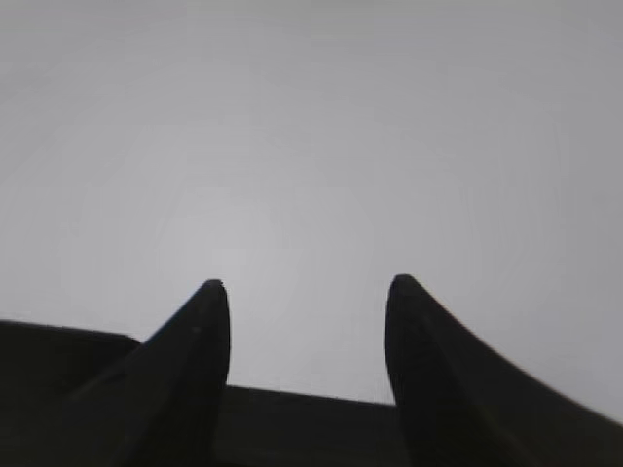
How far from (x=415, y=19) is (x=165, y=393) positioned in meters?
0.430

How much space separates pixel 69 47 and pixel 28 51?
38 mm

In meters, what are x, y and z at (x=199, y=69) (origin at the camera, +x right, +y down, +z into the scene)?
(-0.101, -0.128, 0.423)

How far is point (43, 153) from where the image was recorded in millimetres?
393

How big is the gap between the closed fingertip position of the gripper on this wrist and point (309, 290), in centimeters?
21.4

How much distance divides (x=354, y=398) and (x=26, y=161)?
1.038 feet

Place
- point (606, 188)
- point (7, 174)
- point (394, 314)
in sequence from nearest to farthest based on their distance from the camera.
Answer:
point (394, 314) → point (606, 188) → point (7, 174)

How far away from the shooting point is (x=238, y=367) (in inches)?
12.36

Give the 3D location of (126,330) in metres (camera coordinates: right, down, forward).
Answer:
(-0.128, 0.079, 0.328)

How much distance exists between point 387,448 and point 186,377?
0.963ft

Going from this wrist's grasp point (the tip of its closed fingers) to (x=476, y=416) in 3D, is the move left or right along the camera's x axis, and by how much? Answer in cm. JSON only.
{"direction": "right", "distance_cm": 2.3}

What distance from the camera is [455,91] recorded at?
39.8cm

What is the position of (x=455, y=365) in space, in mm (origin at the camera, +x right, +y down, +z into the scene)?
(23, 25, 80)

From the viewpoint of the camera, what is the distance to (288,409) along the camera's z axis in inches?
12.95

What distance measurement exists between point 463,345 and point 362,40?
0.386 meters

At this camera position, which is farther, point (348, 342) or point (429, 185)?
point (429, 185)

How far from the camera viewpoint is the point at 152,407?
0.068 m

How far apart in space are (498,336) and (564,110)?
0.195 metres

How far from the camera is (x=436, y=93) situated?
0.398m

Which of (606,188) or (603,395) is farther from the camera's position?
(606,188)

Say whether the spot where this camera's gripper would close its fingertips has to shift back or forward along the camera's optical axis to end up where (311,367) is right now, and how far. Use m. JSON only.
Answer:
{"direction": "forward", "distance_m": 0.191}

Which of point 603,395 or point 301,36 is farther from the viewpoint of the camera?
point 301,36

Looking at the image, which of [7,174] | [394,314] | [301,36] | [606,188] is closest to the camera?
[394,314]

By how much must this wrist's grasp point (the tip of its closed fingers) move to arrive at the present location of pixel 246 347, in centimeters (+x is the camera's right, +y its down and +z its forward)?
(-4.3, 6.3, 19.8)

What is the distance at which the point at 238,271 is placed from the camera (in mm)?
341

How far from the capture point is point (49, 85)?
0.424m

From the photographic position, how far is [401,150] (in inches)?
14.85
